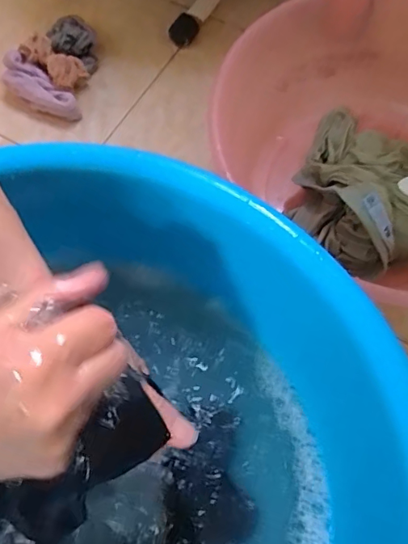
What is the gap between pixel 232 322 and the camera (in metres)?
0.43

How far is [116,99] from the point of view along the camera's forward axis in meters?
0.60

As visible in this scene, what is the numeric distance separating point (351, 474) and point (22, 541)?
9.55 inches

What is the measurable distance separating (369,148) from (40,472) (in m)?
0.42

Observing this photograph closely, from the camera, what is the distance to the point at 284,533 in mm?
383

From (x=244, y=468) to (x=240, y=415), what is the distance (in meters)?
0.04

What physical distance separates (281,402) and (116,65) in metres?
0.47

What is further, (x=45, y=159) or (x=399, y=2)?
(x=399, y=2)

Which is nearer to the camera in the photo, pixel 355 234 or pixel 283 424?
pixel 283 424

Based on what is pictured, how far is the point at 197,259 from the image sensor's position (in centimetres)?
40.8

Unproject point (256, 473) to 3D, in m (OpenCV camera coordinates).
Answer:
(0.042, 0.160, 0.398)

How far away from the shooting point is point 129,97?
23.77 inches

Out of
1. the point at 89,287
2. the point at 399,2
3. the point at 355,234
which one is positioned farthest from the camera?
the point at 399,2

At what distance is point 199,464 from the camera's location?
0.39 m

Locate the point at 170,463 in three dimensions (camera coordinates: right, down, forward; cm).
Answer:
(-2.7, 15.0, 39.1)

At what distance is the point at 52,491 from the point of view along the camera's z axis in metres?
0.28

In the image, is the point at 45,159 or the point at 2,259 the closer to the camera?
the point at 2,259

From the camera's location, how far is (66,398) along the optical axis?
0.760 ft

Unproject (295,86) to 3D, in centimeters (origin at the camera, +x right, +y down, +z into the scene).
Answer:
(10.4, -21.2, 56.5)

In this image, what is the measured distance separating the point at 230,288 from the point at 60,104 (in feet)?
1.07

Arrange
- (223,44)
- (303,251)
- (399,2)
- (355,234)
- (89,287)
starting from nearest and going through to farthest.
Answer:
1. (89,287)
2. (303,251)
3. (355,234)
4. (399,2)
5. (223,44)

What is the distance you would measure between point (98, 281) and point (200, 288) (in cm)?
17.8

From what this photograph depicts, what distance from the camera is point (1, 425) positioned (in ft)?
0.74
